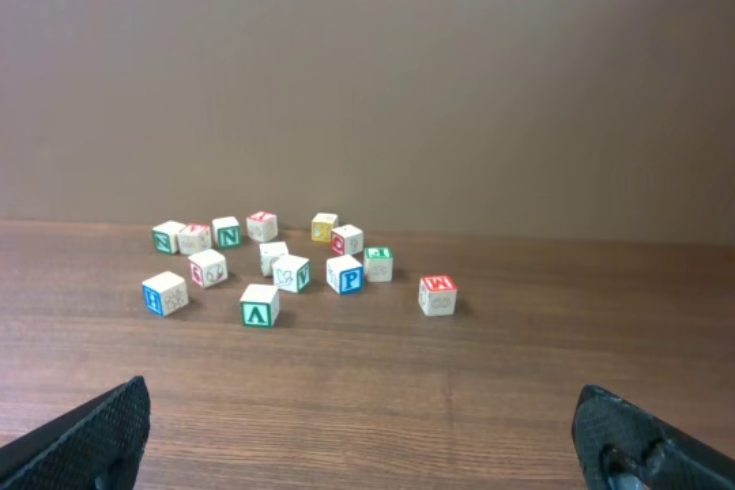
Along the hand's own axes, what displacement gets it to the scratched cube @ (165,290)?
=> 19 cm to the left, then 15 cm down, then 30 cm forward
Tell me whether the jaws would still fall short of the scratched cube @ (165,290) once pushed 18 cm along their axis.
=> yes
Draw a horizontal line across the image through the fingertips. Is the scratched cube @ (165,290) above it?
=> yes
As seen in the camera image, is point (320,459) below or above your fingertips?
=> below
